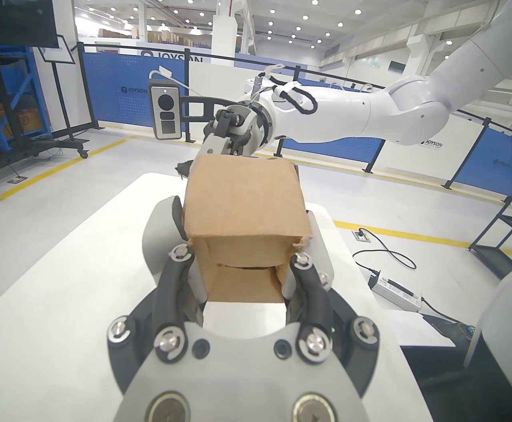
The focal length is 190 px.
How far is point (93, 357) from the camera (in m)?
0.207
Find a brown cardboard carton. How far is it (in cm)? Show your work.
Location: (246, 220)
Edge pixels: (184, 227), (311, 230)
Apparent size = sqrt((311 - 184)^2 + (230 - 227)^2) = 127 px
Physical size ≈ 6.4 cm
Distance = focal length * physical size / apparent size = 190 * 6.4 / 127 = 9.6 cm
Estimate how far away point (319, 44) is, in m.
4.969
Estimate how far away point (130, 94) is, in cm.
265.2
